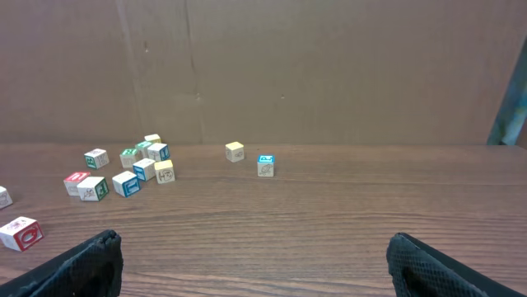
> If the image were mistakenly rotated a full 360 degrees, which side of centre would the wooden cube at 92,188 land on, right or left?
Left.
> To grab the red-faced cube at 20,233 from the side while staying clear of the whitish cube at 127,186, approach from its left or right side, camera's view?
Left.
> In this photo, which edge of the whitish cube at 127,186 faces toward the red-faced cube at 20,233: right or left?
Left.
